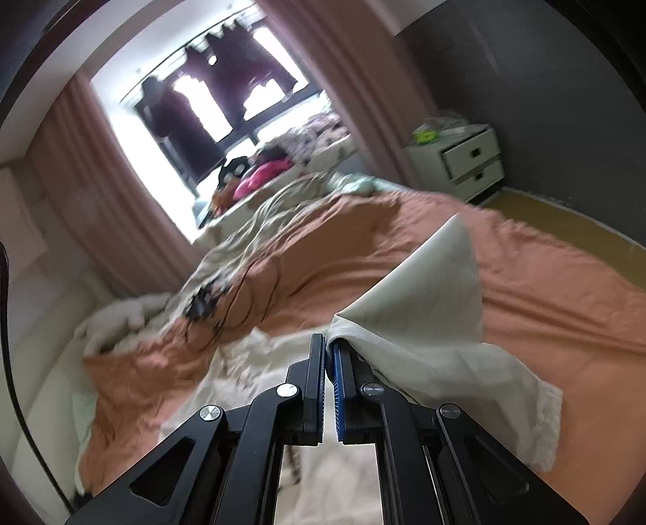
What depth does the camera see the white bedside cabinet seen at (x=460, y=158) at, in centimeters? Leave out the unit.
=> 98.4
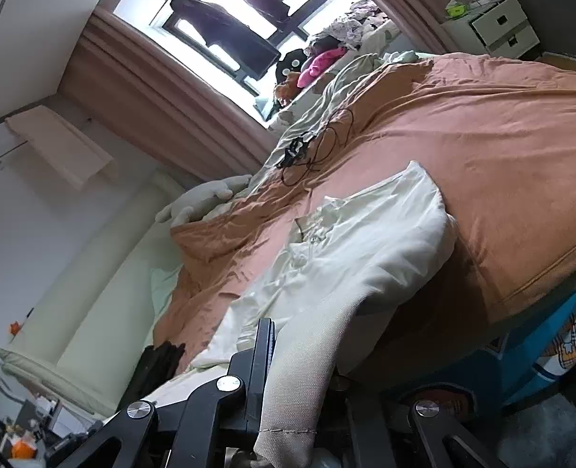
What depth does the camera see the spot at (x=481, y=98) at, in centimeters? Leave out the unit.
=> 49.4
